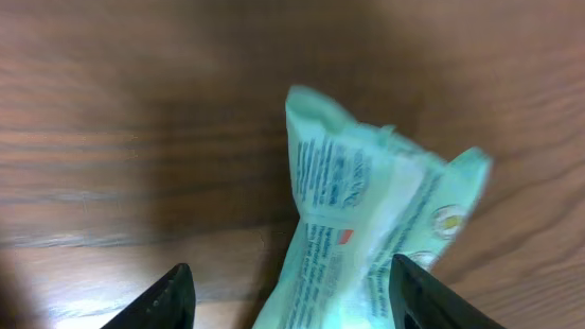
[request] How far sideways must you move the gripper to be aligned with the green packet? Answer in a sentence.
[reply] The side offset from the fingertips to the green packet works out to 3.4 cm to the right.
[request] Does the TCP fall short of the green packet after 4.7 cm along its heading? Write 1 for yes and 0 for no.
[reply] 0
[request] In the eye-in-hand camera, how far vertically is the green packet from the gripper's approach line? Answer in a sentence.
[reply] The vertical component of the green packet's offset from the gripper axis, in the wrist image, is 1.4 cm up.
